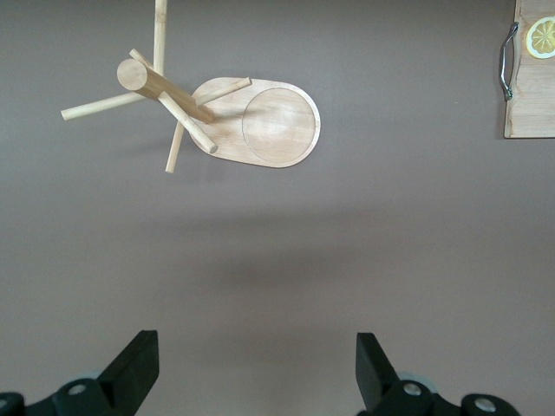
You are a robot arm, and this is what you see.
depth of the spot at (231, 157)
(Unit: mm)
552 mm

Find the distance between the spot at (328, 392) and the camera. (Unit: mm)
636 mm

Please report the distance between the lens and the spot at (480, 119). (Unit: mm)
554 mm

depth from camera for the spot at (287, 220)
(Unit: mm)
579 mm

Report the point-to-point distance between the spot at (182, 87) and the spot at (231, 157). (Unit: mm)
136 mm

